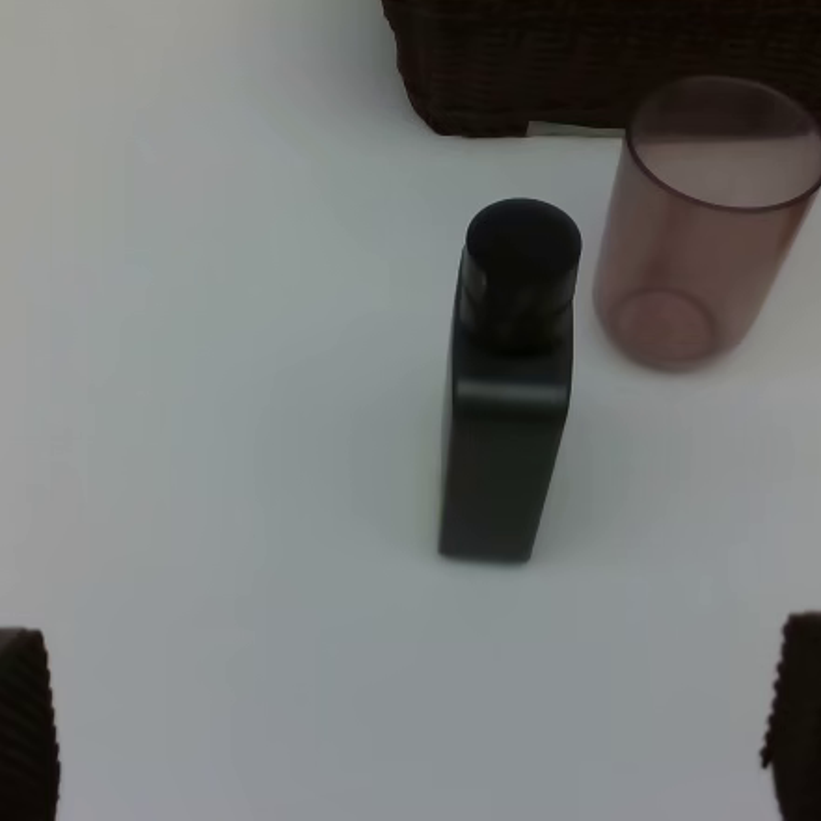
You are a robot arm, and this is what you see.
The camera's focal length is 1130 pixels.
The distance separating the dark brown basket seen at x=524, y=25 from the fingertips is 36.7 centimeters.
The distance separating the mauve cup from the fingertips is 31.9 centimeters.
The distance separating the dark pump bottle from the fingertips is 18.9 centimeters.
